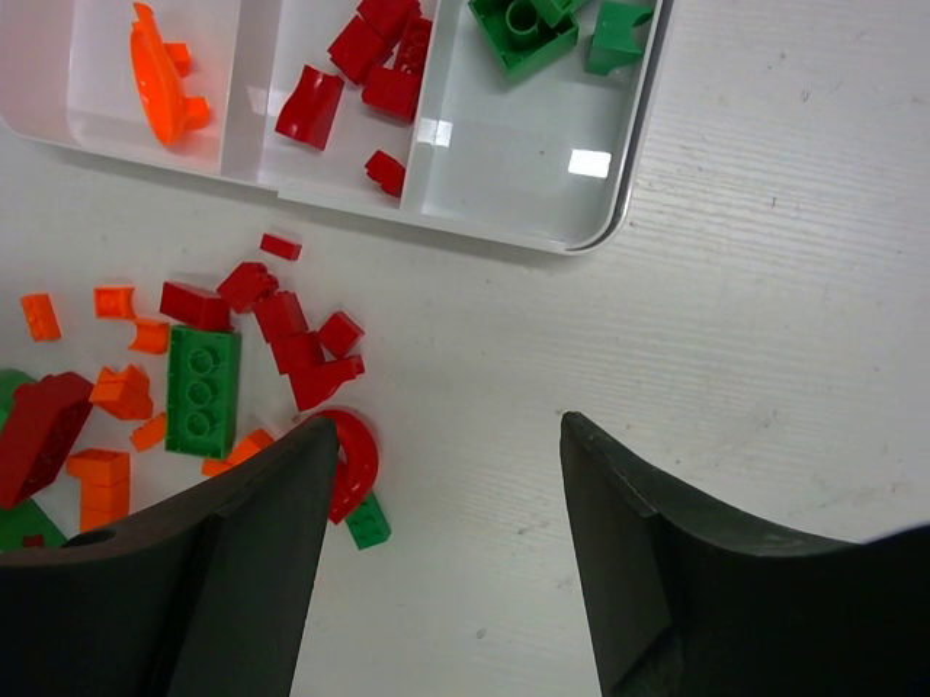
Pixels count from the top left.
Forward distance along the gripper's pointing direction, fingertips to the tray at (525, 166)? About 141 millimeters.
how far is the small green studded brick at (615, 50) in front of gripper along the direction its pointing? About 138 millimeters.
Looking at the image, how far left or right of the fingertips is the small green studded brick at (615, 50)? Right by 60 millimeters.
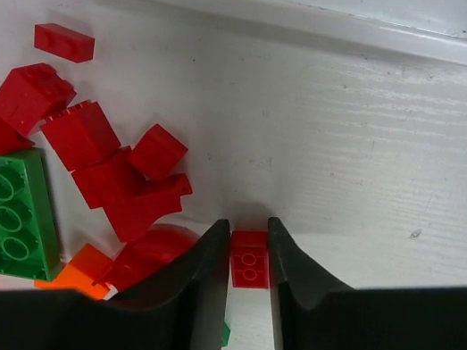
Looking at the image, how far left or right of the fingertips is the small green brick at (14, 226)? Left by 104 millimeters.
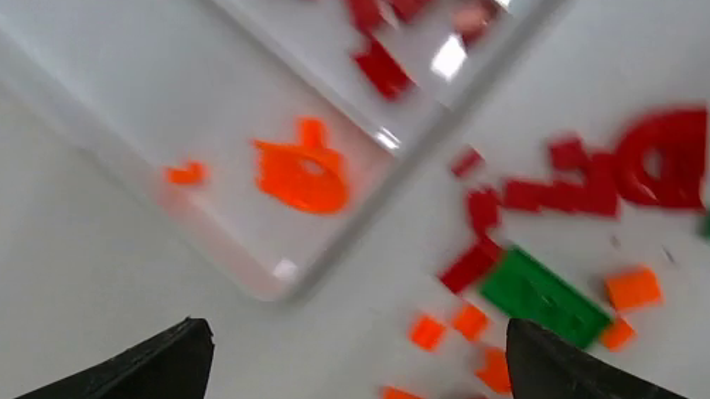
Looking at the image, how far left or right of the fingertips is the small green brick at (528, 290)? Right by 84 millimeters.
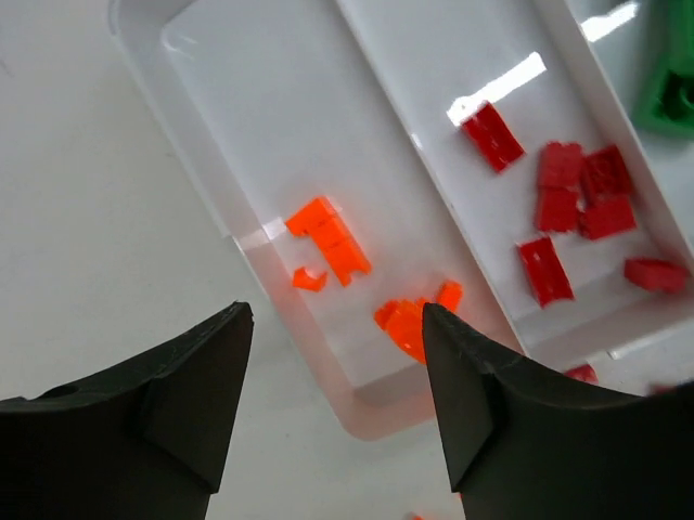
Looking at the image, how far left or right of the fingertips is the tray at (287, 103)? Left by 28 millimeters.
